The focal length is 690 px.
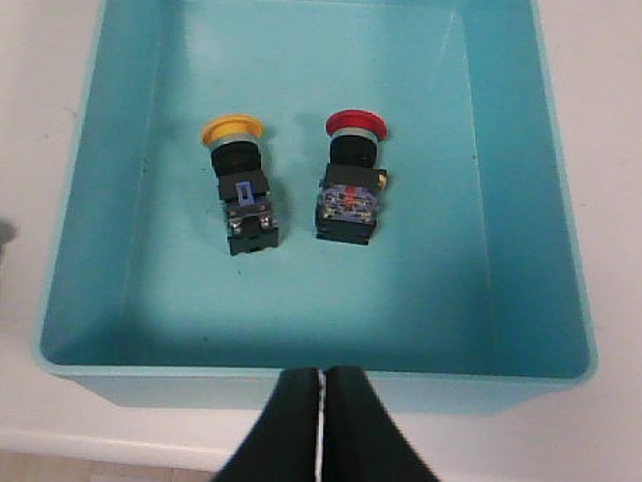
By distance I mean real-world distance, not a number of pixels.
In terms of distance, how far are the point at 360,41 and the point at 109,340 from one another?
269 millimetres

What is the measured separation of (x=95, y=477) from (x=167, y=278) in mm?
834

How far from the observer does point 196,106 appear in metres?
0.456

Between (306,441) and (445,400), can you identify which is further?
(445,400)

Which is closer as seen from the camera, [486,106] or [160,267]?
[160,267]

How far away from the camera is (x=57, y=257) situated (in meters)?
0.297

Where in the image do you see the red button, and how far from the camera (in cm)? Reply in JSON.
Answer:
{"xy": [350, 190], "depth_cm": 40.3}

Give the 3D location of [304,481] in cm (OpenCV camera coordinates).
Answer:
(-0.2, 2.8, 8.0)

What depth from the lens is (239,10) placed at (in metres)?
0.494

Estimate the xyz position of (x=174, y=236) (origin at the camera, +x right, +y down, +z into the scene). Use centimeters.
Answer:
(-8.7, -0.3, 41.3)

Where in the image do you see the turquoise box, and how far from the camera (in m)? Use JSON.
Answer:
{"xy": [96, 185], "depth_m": 0.349}

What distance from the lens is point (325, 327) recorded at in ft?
1.301

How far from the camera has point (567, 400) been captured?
0.392 metres

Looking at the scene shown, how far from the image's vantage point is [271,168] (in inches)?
17.36

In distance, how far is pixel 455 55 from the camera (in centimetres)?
49.3

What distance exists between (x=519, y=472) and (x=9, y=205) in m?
0.331

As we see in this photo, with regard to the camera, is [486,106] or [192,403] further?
[486,106]

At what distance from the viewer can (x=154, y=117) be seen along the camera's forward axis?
0.450m

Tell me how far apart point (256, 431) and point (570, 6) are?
516mm
